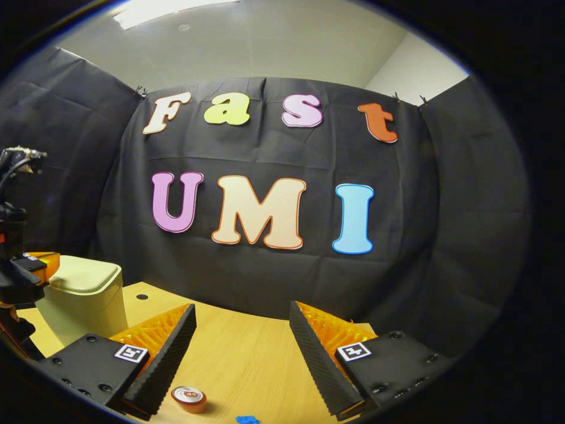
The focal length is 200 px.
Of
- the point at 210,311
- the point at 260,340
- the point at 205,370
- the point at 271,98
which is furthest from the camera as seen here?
the point at 271,98

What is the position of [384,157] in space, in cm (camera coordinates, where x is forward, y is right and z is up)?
(74.1, 44.7, 26.7)

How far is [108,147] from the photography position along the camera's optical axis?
2.525 ft

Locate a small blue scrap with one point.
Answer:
(247,421)

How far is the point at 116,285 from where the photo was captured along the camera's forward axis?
10.67 inches

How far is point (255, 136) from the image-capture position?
78.0cm

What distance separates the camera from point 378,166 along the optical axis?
736 millimetres

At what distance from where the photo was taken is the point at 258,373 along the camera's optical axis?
0.364 meters

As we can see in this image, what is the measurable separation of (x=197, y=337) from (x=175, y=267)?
0.401m

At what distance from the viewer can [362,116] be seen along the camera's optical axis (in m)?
0.770

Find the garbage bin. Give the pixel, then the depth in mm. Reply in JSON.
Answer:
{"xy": [83, 301], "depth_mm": 164}

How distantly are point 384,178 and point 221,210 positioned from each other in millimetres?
682

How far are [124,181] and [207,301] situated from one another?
860 mm

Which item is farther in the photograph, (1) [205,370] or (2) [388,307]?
(2) [388,307]

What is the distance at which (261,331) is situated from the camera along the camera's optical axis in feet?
2.026

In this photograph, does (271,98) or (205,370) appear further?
(271,98)

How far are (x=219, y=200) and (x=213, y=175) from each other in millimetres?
123

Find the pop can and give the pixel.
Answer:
(189,399)

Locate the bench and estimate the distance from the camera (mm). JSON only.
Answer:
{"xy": [244, 358], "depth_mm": 431}

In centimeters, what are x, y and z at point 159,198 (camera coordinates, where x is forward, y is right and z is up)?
(78.0, -55.3, 8.7)

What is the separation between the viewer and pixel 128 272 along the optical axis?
31.83 inches
